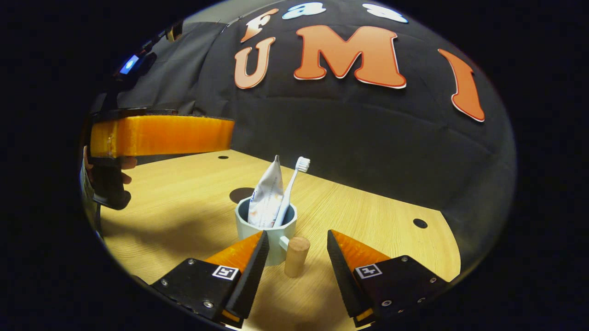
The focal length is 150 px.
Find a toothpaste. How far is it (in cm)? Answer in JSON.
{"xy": [264, 201], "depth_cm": 16.2}
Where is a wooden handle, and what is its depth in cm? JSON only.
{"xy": [291, 267], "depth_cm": 13.2}
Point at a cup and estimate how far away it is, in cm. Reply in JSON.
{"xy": [281, 233], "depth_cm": 14.4}
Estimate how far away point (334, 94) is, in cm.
38.8
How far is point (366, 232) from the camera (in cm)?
23.7
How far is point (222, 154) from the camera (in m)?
0.69
